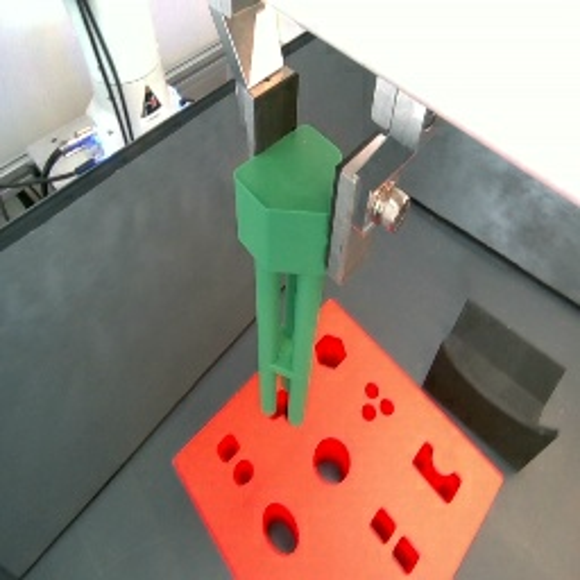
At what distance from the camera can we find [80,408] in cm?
37.2

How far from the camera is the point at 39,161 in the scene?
0.662 meters

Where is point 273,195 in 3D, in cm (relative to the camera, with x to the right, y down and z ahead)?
(-0.4, -2.7, 13.2)

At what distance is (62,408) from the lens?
0.362 m

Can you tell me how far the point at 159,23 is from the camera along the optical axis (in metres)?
0.861

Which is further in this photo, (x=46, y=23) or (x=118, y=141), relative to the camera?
(x=46, y=23)

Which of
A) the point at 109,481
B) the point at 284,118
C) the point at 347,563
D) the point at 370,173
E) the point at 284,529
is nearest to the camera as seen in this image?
the point at 370,173

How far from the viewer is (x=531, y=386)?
1.390 ft

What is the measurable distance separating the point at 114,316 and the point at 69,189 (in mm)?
110

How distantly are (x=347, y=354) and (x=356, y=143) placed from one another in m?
0.304

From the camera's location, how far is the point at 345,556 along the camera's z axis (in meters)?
0.308

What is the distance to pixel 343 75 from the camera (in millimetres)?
573

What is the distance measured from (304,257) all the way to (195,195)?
336 mm

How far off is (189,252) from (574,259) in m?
0.523

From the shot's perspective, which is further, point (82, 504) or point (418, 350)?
point (418, 350)

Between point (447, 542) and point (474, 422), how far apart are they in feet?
0.423

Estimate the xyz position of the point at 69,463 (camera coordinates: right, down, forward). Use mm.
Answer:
(-224, 134, 367)

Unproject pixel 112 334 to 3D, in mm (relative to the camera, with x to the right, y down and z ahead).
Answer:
(-189, 35, 389)

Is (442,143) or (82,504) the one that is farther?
(442,143)

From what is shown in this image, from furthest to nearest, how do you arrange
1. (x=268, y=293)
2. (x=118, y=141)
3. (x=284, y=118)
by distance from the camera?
(x=118, y=141), (x=268, y=293), (x=284, y=118)

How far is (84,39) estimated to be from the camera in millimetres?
479

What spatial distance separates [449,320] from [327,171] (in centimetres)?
41.2

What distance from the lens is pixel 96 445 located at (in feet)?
1.249
